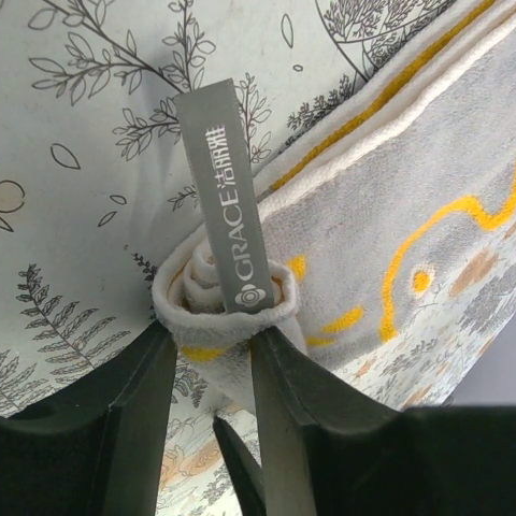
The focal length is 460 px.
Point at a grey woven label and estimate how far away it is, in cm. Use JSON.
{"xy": [209, 104], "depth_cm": 10.1}
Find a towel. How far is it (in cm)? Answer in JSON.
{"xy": [415, 171], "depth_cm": 16.2}
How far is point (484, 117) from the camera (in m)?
0.173
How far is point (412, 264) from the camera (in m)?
0.210
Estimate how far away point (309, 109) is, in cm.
13.4
